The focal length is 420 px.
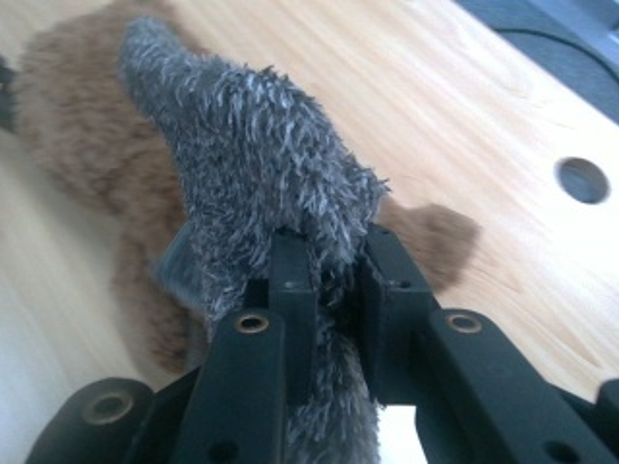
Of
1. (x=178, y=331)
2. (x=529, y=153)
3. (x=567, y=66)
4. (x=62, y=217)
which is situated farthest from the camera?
(x=567, y=66)

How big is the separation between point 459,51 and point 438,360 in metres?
0.448

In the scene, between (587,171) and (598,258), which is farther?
(587,171)

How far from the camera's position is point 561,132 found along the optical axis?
1.337ft

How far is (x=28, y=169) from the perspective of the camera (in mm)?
329

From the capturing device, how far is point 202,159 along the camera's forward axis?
12.7 centimetres

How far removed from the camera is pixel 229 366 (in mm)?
61

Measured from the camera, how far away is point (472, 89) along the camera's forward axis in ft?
1.375

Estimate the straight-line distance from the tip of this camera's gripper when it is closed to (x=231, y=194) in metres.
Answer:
0.033

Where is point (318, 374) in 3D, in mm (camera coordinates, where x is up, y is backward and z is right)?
(-31, -92, 2)

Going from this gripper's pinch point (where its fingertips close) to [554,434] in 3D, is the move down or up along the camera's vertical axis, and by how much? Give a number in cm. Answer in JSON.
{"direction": "down", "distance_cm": 1.7}

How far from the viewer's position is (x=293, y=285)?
0.078 m

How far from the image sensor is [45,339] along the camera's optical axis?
27.8cm

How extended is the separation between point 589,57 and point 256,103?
69.13 inches

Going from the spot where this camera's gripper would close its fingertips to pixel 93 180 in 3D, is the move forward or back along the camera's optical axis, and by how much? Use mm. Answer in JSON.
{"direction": "forward", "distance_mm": 148}

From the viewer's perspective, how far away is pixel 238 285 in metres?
0.115

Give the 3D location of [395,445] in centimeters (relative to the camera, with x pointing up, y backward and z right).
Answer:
(-14.0, -27.6, 5.6)

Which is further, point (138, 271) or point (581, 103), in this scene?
point (581, 103)

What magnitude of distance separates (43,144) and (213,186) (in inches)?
7.98

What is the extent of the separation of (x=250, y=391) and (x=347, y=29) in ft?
1.466

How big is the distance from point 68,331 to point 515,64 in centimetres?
47.7

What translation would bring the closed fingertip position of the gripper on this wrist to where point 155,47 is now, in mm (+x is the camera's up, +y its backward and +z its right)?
(78, -48, -64)

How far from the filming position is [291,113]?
0.348 feet

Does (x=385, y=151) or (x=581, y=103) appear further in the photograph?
(x=581, y=103)

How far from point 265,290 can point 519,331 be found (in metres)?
0.291

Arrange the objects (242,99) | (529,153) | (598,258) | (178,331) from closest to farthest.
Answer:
1. (242,99)
2. (178,331)
3. (598,258)
4. (529,153)

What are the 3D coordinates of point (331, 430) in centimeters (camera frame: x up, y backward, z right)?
(-4.3, -9.1, 0.5)
